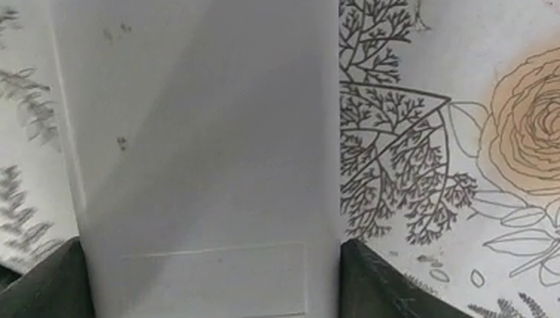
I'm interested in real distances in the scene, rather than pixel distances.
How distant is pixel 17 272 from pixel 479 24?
0.445 feet

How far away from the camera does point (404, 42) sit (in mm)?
154

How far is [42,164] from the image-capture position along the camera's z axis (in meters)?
0.161

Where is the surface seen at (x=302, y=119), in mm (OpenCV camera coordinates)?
(4, -7, 121)

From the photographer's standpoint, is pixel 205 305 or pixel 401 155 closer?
pixel 205 305

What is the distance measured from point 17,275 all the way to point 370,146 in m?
0.103

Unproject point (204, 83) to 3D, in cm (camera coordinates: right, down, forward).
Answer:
(-1.4, -1.4, 11.6)

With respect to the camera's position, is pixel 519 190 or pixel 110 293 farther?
pixel 519 190

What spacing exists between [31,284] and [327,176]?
0.058 m

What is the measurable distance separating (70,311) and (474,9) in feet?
0.359

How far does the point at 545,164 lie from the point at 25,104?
0.131m

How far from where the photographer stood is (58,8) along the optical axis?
10.9cm

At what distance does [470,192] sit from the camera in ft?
0.554

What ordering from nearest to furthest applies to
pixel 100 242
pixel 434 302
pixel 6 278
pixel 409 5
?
pixel 434 302 < pixel 100 242 < pixel 409 5 < pixel 6 278

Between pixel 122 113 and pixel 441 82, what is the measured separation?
0.260ft

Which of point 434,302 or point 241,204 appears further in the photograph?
point 241,204

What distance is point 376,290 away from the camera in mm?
110

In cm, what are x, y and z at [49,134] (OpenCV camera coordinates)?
(-5.8, -0.6, 15.8)

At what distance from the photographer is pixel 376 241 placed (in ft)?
0.567

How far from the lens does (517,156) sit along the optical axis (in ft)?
0.544

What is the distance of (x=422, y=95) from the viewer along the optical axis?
15.9cm

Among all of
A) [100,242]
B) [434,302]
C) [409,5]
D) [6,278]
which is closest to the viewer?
[434,302]

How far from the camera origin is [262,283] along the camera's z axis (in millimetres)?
133
